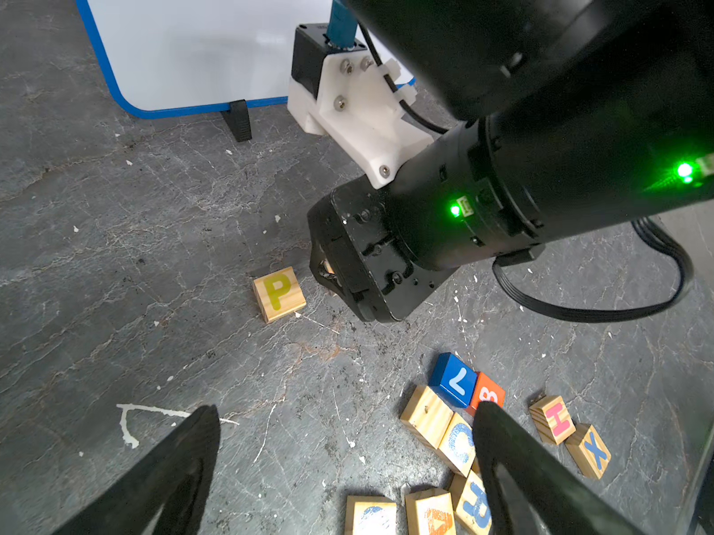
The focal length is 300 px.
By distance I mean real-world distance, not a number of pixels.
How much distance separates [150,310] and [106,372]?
3.9 cm

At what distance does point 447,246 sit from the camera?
0.428 feet

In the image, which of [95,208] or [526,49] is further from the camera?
[95,208]

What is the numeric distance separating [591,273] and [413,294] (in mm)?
370

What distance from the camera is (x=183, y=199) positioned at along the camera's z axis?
222 mm

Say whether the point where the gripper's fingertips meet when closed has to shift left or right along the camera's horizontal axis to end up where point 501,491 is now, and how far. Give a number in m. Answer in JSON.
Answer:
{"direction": "right", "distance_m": 0.043}

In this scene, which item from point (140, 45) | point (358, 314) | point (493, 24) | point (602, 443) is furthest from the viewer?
point (602, 443)

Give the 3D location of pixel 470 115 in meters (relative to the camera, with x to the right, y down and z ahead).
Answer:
(0.031, -0.039, 0.082)

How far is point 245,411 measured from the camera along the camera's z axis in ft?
0.645

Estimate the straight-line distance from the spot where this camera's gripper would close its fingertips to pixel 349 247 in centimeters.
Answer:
7.0

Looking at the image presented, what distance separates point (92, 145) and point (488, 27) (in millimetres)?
267

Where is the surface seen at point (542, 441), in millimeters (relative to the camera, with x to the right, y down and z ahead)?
(167, 147, 283)

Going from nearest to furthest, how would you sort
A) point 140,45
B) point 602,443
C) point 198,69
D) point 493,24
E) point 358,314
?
point 493,24, point 358,314, point 140,45, point 198,69, point 602,443

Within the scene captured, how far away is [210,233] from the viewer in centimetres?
22.2

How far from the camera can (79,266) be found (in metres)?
0.184

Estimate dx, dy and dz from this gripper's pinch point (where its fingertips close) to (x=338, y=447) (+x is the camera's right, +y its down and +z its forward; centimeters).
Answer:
(-1.0, 7.1, 11.6)

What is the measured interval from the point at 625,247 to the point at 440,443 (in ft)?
1.399

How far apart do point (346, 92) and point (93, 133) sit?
19.7cm

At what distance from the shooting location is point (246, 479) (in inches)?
7.34

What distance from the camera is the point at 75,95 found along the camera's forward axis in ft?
0.700

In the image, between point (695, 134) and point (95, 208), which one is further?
point (95, 208)

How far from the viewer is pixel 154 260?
20.2 cm

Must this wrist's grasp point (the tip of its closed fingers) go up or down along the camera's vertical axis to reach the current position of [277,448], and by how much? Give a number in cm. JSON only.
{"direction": "down", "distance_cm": 6.4}

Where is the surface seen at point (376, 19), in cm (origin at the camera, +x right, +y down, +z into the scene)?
(0.5, -5.7, 7.1)

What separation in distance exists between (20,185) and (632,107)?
0.305 metres

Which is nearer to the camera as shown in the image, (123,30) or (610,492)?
(123,30)

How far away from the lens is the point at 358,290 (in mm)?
149
